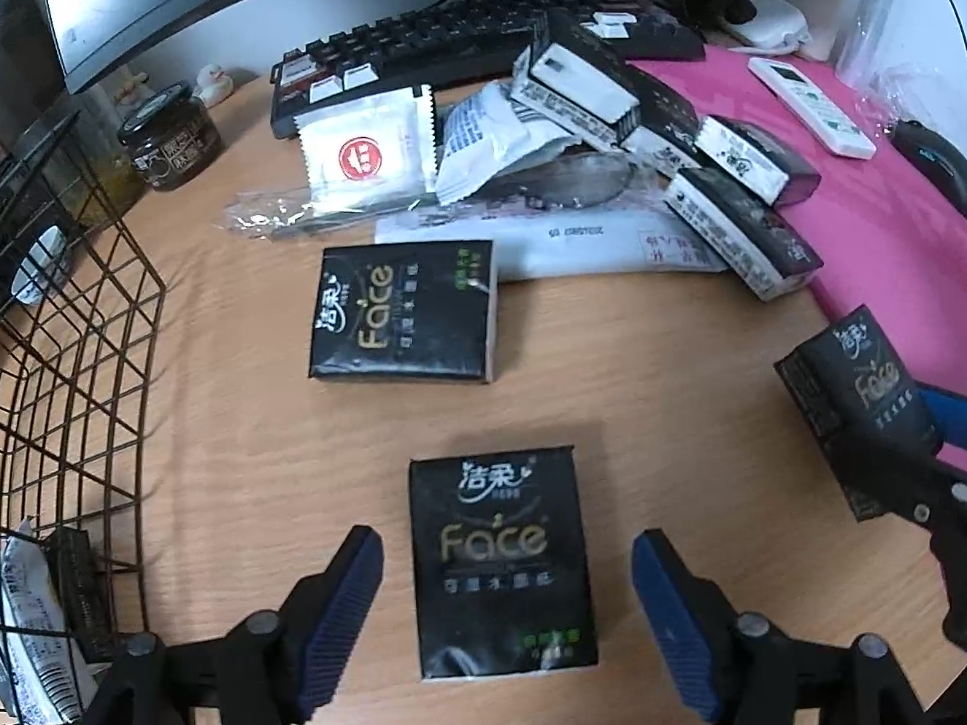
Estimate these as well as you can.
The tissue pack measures 1.9 inches across.
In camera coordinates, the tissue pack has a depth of 4.6 inches.
